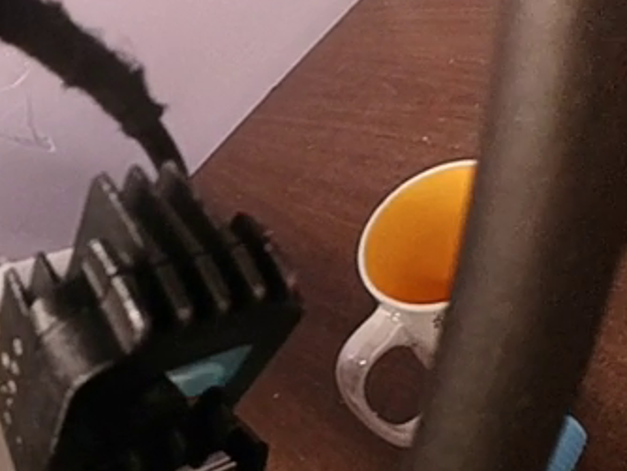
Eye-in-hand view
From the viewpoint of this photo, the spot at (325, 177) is 579 mm away.
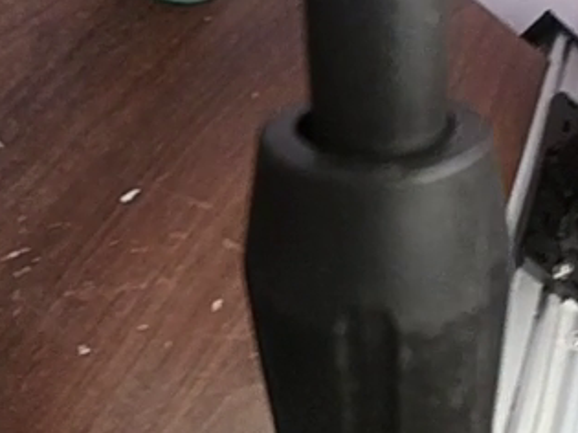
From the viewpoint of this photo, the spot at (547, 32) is 554 mm away.
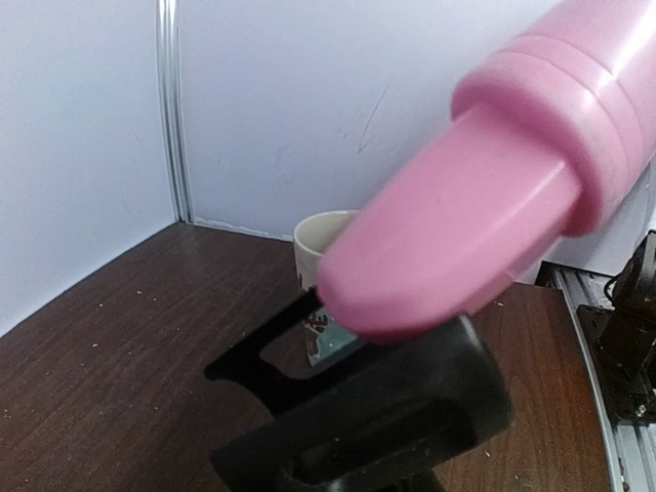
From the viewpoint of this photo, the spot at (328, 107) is 515 mm away.
